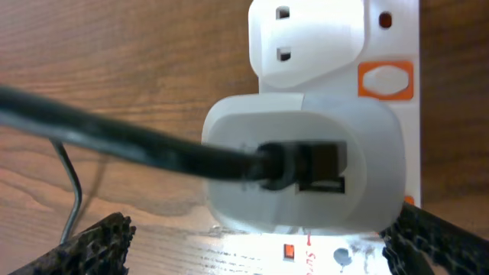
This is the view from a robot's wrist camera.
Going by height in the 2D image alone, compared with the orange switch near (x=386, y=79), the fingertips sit lower.
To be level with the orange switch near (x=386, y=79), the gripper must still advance 2.6 cm.
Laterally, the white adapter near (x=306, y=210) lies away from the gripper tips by 2.0 cm right.
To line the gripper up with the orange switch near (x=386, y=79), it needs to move 5.7 cm right.
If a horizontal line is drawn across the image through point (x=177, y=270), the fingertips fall above it.
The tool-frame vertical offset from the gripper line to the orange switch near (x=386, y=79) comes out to 5.1 cm up.
